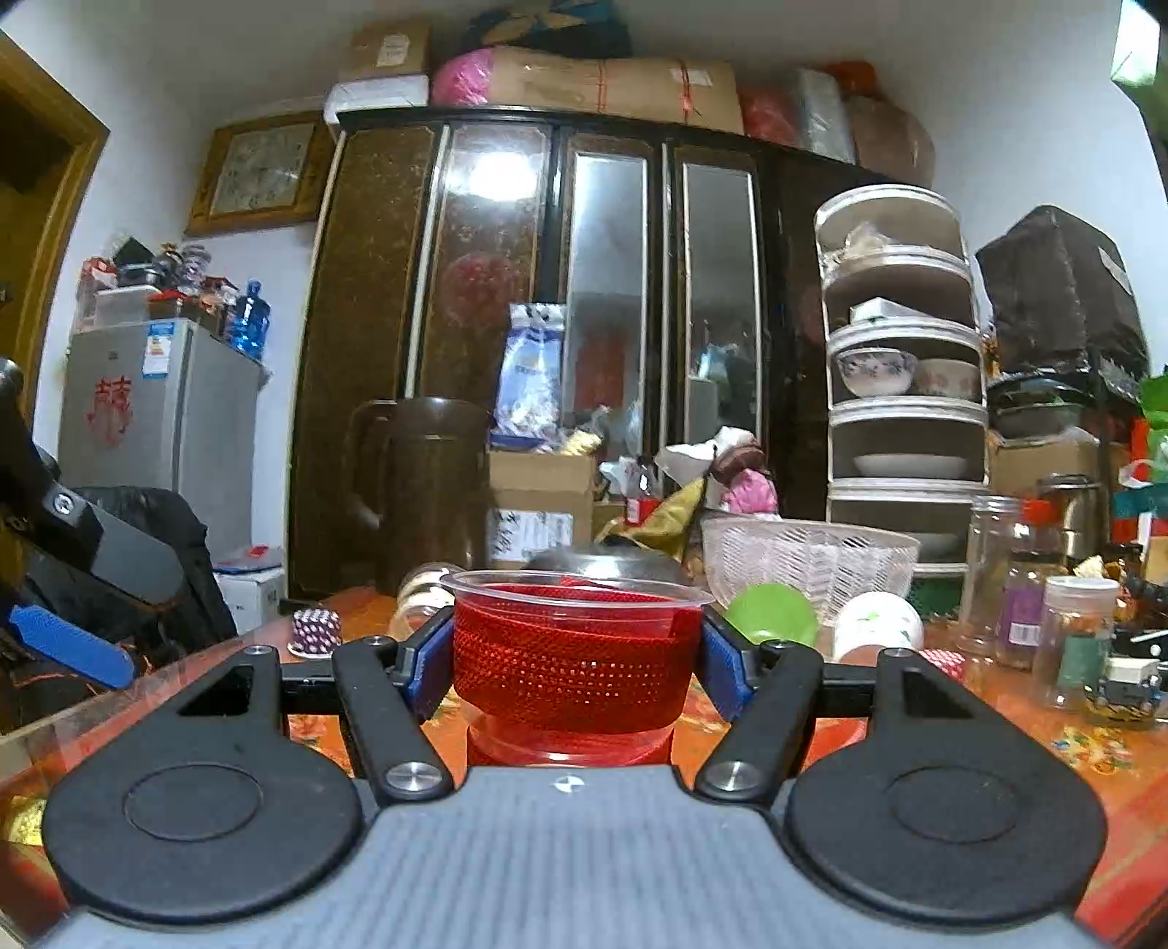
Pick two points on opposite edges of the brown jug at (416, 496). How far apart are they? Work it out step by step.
Physical span ≈ 19.5 cm
Edges: (343, 494), (489, 499)
Span in pixels = √((489 - 343)² + (499 - 494)²) = 146 px
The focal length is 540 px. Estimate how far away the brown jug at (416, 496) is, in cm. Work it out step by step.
Distance from the camera = focal length × physical span / span in pixels = 540 × 19.5 / 146 = 72.1 cm
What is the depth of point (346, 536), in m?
1.278
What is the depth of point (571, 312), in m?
1.342
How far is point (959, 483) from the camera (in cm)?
54.8
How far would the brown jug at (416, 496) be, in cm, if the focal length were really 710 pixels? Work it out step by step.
Distance from the camera = focal length × physical span / span in pixels = 710 × 19.5 / 146 = 94.8 cm
